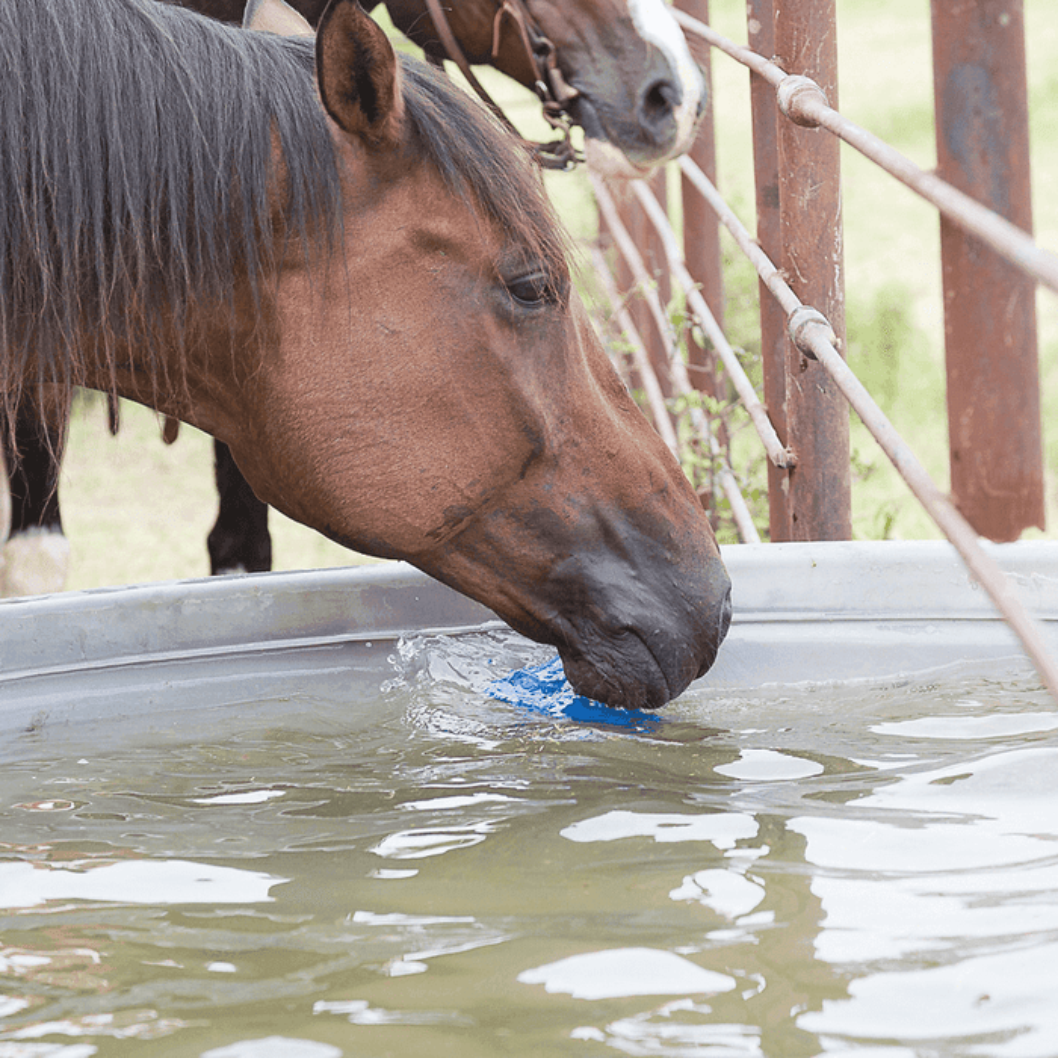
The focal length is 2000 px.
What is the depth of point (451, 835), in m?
1.232
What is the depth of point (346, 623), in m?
1.613
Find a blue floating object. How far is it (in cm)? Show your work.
Pixel: (561, 697)
Endpoints: (494, 680), (658, 724)
Size in pixels = sqrt((658 - 494)^2 + (724 - 680)^2) = 170 px
True size ≈ 13.0 cm
Depth = focal length * true size / size in pixels = 2000 * 13.0 / 170 = 152.9 cm
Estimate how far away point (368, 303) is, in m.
1.375
